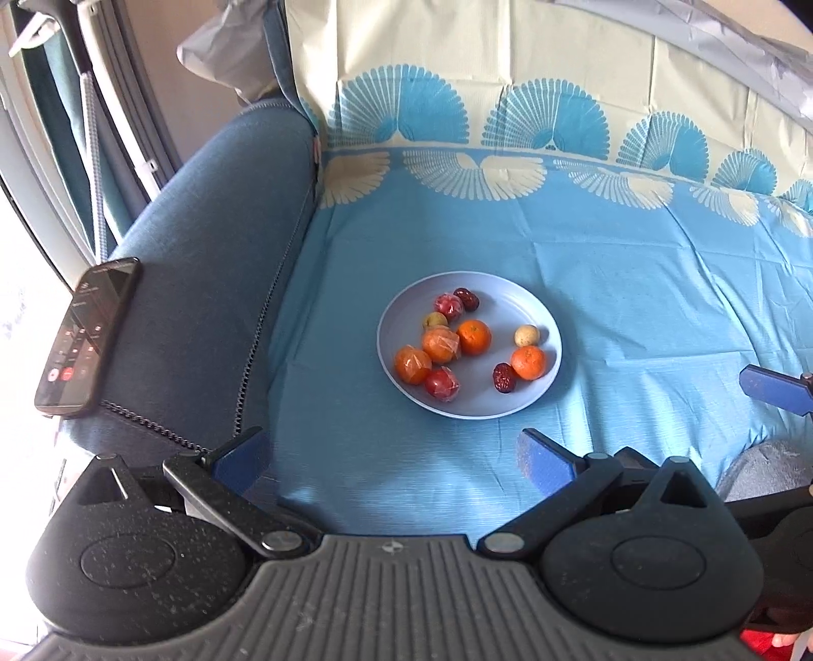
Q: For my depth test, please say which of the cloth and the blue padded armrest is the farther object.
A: the cloth
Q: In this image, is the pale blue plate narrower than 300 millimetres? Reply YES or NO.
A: YES
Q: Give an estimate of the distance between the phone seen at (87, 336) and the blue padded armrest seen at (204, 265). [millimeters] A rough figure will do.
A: 135 millimetres
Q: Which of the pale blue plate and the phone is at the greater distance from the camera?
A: the pale blue plate
